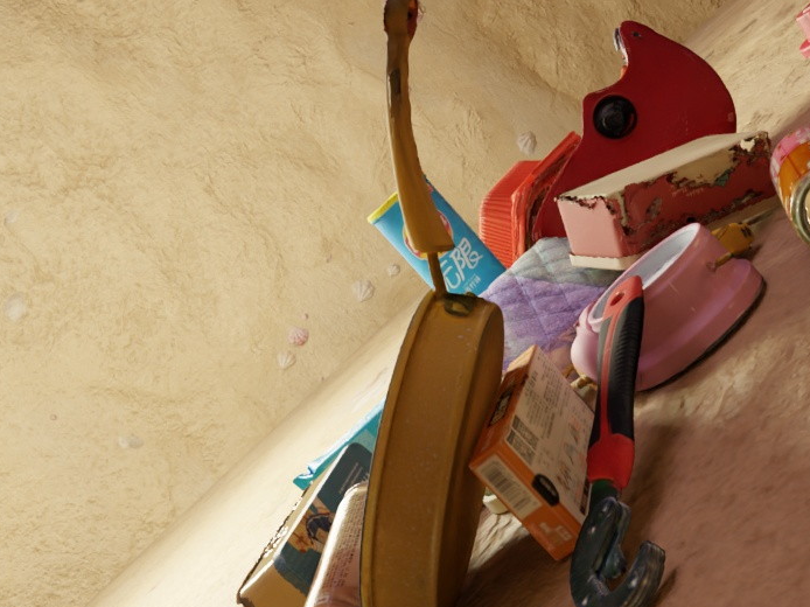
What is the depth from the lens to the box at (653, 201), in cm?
83.5
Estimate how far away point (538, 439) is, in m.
0.62
